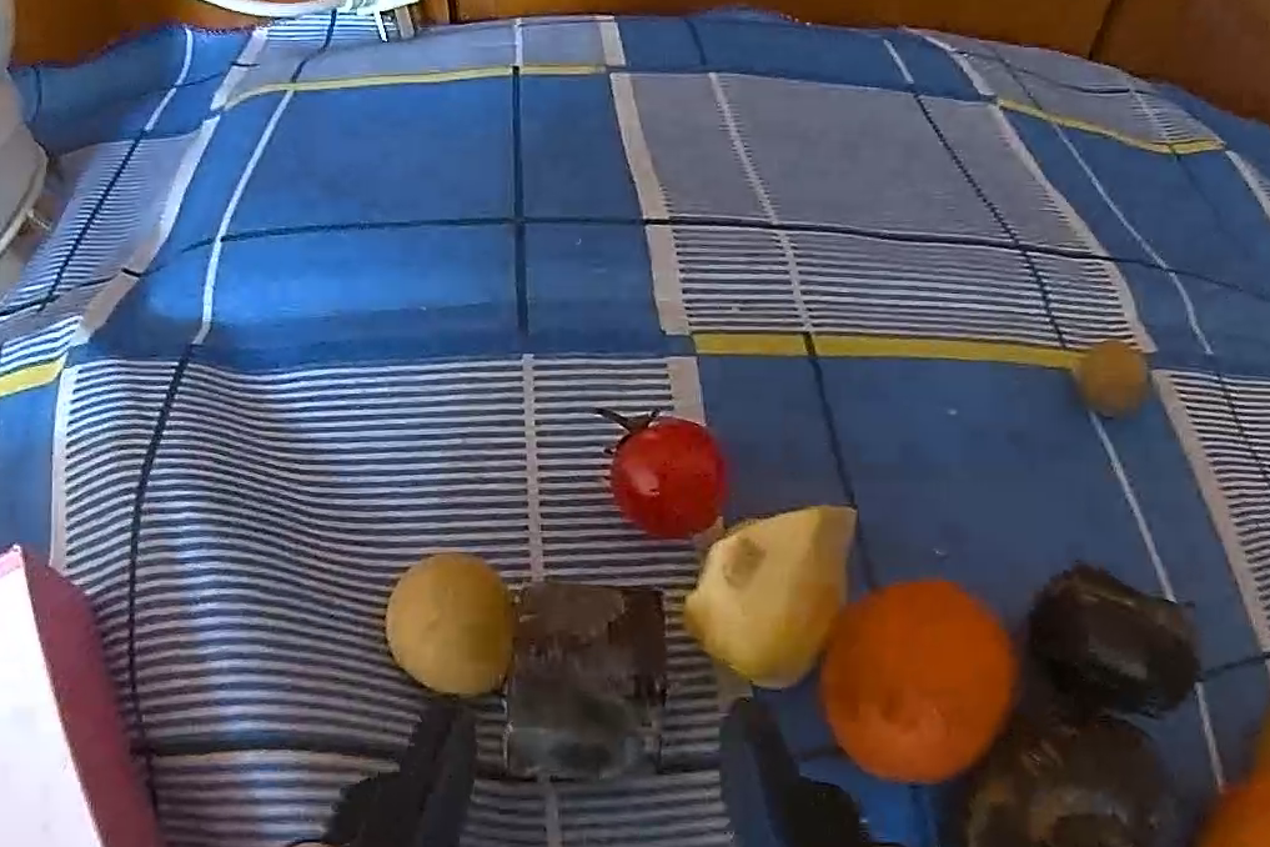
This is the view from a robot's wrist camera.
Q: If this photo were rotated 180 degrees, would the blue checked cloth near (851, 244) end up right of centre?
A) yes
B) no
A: B
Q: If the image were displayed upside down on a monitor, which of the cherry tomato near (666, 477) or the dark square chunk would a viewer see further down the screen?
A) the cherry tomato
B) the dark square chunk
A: A
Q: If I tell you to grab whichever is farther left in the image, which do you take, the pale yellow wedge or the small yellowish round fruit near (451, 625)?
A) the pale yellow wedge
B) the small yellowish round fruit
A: B
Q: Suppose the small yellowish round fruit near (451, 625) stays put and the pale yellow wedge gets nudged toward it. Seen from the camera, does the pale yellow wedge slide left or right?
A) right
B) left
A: B
